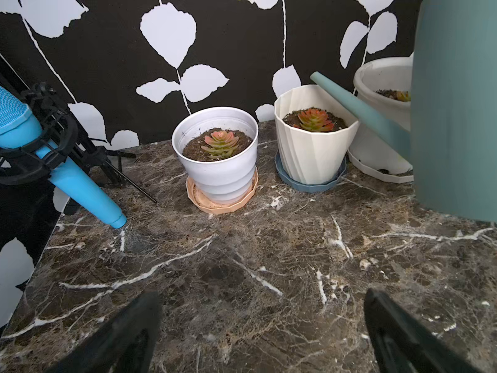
the spout ahead of fingertips along the tool axis	7.1 inches.
fingertip distance (the teal plastic watering can)	7.1 inches.
fingertips → the wide white pot at (221, 177)	8.7 inches.
the spout horizontal side vs hand	Right.
